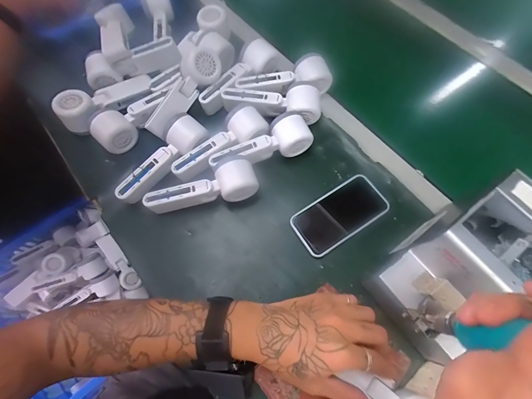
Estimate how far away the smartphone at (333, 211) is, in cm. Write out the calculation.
Edges: (301, 241), (377, 189)
Real size parallel to the image plane ≈ 14.2 cm
Size in the image = √((377 − 301)² + (241 − 189)²) = 92 px
Focal length ≈ 280 px
Distance from the camera = focal length × real size ÷ size in the image = 280 × 14.2 ÷ 92 = 43.2 cm
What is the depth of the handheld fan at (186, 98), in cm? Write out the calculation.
Edges: (215, 52), (148, 130)
Real size parallel to the image plane ≈ 17.0 cm
Size in the image = √((215 − 148)² + (130 − 52)²) = 103 px
Distance from the camera = focal length × real size ÷ size in the image = 280 × 17.0 ÷ 103 = 46.2 cm
